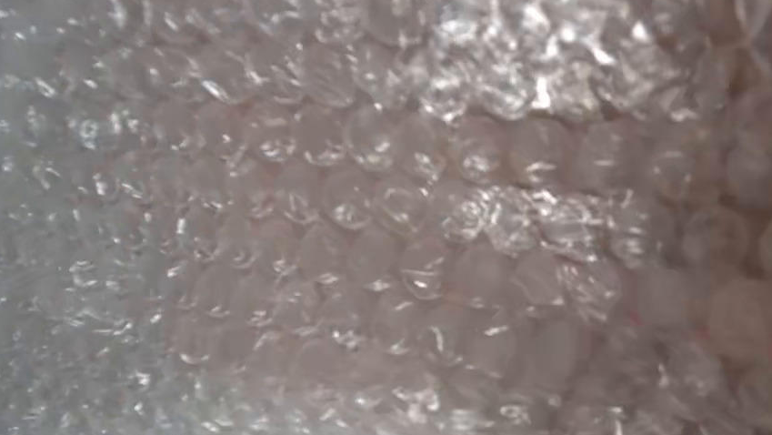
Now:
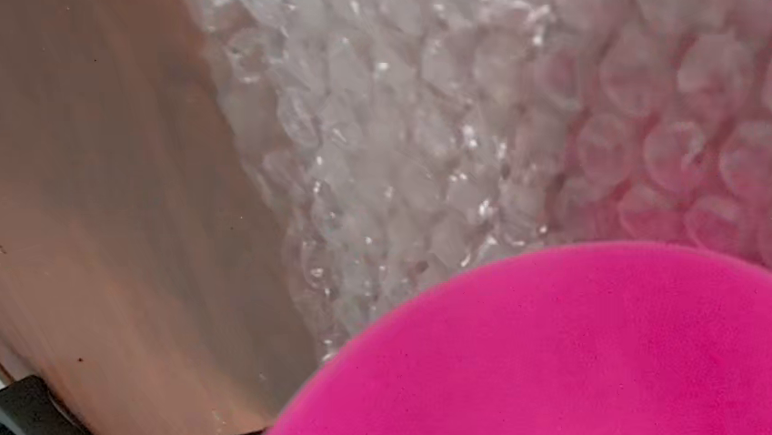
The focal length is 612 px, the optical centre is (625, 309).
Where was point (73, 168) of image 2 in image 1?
out of view
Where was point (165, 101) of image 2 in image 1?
out of view
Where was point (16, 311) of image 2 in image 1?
out of view
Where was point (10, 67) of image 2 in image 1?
out of view
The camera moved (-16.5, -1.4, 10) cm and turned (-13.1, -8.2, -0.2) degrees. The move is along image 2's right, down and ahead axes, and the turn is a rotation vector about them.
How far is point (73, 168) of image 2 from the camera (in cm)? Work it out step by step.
In image 1: out of view, so can't triangulate
Estimated depth ≈ 15.2 cm
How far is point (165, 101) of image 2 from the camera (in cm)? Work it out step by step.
In image 1: out of view, so can't triangulate
Estimated depth ≈ 12.3 cm
